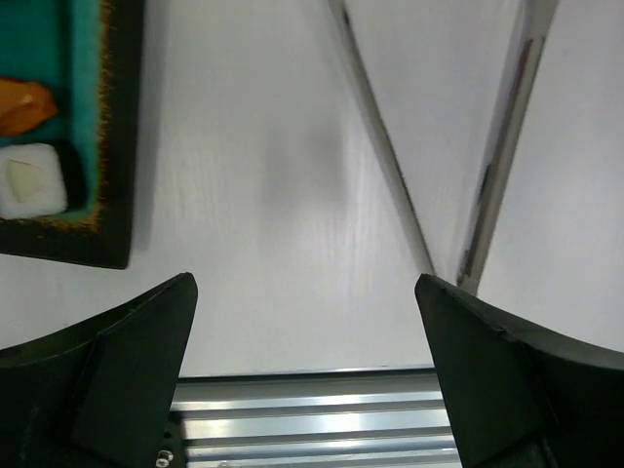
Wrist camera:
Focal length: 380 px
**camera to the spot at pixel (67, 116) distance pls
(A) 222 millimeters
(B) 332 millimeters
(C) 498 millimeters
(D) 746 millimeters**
(A)

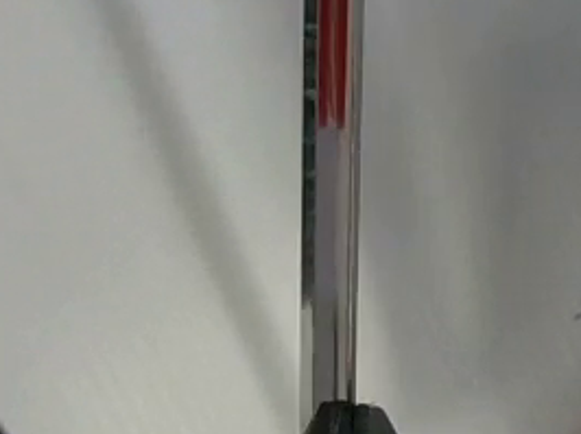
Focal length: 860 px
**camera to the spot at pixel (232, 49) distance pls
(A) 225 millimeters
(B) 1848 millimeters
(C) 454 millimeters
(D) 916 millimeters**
(A)

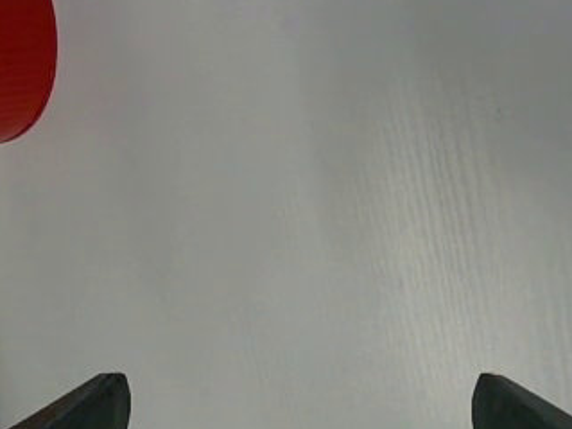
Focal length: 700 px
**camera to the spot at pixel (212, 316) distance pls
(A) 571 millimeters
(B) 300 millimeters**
(B)

